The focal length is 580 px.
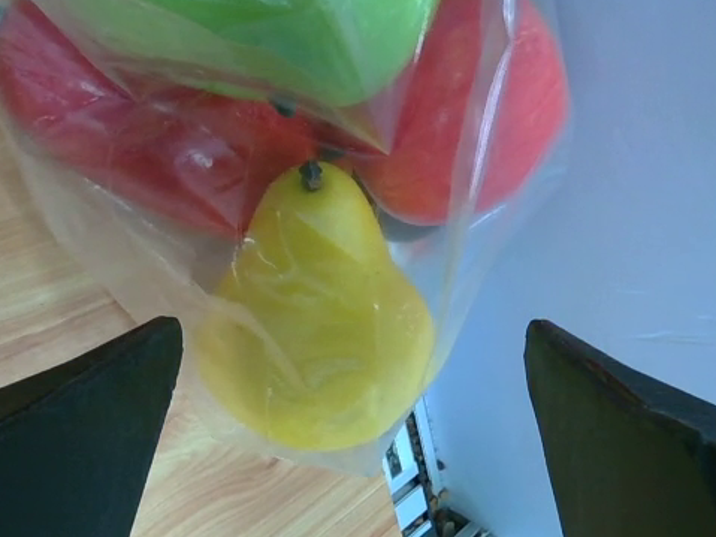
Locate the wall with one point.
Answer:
(679,127)

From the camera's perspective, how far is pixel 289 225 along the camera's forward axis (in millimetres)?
149

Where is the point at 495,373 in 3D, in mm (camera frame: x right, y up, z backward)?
(74, -56, -312)

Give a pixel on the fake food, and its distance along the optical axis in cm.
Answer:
(156, 150), 15.4 cm

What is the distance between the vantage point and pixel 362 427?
0.17m

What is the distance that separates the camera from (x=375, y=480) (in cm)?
30.9

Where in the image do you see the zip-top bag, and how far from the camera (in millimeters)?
(126, 262), 211 millimeters

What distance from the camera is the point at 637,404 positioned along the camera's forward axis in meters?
0.09

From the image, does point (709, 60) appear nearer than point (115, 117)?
No

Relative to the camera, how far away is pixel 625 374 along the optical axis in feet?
0.34

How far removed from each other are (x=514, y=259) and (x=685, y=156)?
9.1cm

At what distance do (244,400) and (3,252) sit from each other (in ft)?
0.31

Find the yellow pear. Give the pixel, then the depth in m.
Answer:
(320,322), 0.155 m

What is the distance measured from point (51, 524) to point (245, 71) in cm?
8.8

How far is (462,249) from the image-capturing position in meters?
0.27

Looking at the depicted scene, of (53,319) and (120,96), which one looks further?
(53,319)

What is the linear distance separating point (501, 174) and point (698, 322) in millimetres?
106

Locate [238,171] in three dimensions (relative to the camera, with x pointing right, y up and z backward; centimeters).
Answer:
(-3.2, 2.6, -15.6)

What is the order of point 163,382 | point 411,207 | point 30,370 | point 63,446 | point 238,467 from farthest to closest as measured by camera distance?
point 238,467 > point 30,370 > point 411,207 > point 163,382 > point 63,446

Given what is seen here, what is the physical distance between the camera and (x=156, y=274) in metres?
0.22

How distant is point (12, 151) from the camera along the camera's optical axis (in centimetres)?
18.3
